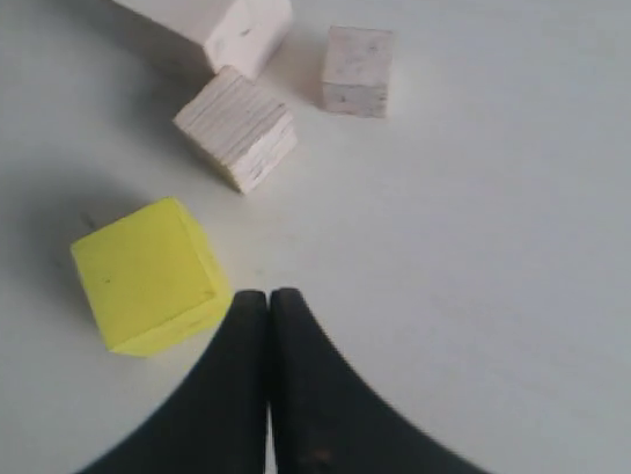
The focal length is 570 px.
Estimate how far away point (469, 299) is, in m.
0.32
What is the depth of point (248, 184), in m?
0.35
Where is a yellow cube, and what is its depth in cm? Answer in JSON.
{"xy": [155, 285], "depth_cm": 28.5}
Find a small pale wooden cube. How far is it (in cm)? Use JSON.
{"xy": [241, 126], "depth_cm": 32.2}
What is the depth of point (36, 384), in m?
0.34
